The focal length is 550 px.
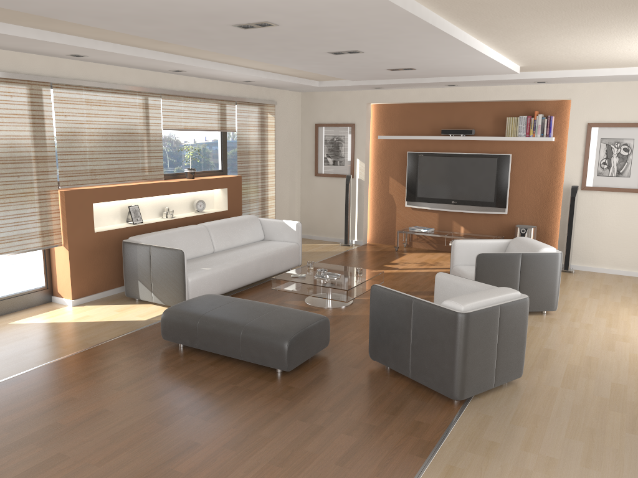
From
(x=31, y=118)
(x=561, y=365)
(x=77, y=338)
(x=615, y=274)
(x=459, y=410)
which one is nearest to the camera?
(x=459, y=410)

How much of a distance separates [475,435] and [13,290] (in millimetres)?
4641

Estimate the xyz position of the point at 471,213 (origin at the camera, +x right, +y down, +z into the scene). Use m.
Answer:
(2.36, -0.40, 8.51)

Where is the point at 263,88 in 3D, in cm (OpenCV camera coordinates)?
(-85, -231, 845)

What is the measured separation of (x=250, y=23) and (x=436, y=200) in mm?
5545

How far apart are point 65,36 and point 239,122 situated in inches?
138

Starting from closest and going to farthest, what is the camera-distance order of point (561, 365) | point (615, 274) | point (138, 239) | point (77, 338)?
1. point (561, 365)
2. point (77, 338)
3. point (138, 239)
4. point (615, 274)

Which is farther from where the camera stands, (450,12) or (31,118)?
(31,118)

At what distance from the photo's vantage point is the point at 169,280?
557 centimetres

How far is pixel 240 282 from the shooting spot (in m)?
6.27

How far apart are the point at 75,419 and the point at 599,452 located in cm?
316

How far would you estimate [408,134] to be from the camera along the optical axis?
8.82m

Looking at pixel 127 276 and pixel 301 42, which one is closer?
pixel 301 42

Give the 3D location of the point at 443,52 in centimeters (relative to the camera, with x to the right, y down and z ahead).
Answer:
(109, -164, 485)

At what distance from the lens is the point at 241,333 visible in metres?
4.22

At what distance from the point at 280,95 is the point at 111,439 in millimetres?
6620

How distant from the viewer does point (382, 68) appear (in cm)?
604

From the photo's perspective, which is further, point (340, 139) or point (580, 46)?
point (340, 139)

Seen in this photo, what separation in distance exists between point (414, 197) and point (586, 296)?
10.6 feet

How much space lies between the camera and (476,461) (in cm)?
308

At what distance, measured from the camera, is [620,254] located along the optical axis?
7365 mm

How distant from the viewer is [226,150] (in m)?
8.16

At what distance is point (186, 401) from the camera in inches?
147
